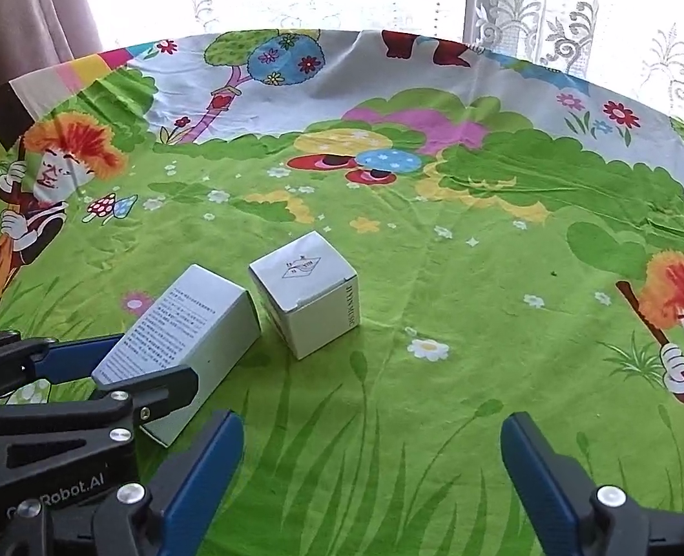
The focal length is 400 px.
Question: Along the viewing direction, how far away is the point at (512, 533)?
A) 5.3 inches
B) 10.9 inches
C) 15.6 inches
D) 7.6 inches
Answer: A

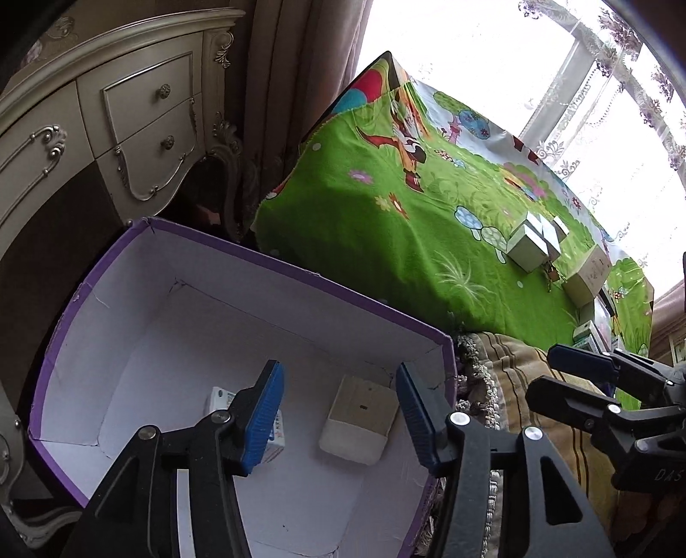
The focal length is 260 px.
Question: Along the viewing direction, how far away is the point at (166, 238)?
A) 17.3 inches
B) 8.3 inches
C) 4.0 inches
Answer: B

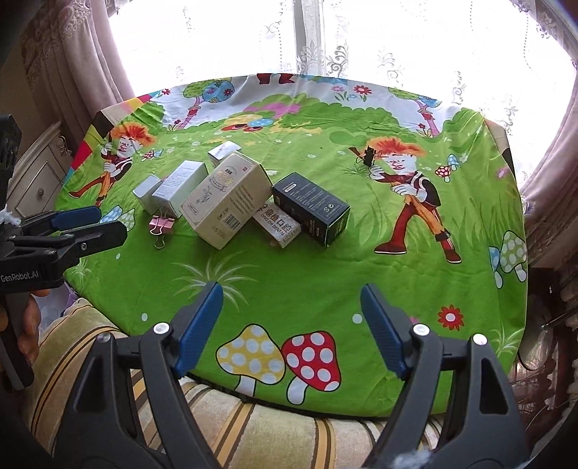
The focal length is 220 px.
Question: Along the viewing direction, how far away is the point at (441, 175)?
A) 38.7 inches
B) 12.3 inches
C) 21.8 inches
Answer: B

